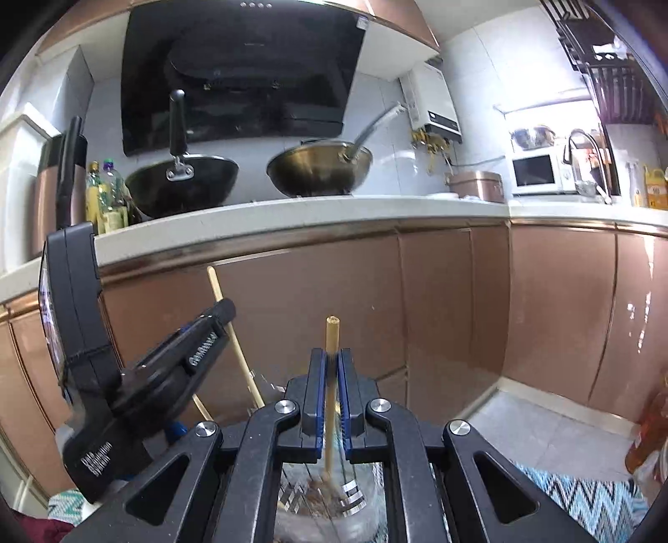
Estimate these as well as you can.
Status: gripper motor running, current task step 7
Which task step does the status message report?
Step 7

Between the surface at (231, 419) and the brass wok at (320, 168), which is nearer the lens? Tell me briefly.
Going with the surface at (231, 419).

In this picture, how far from the camera is the surface at (526, 308), in mm? Tell me briefly.
It's 767 mm away.

Given the white countertop at (292, 212) and the black pan at (184, 183), return the one farther from the camera. Tell me briefly.
It would be the black pan.

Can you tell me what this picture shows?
It shows a kitchen with glossy brown cabinets, pans on a pale counter and a black range hood, seen past a black gripper in front of a clear container of utensils.

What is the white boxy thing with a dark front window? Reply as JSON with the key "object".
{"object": "microwave"}

I'm wondering how far the white countertop at (292, 212) is from the brass wok at (320, 168). Measure in mm. Tell me briefly.
I get 304 mm.

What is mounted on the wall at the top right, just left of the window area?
It is a white water heater with pipes coming out underneath.

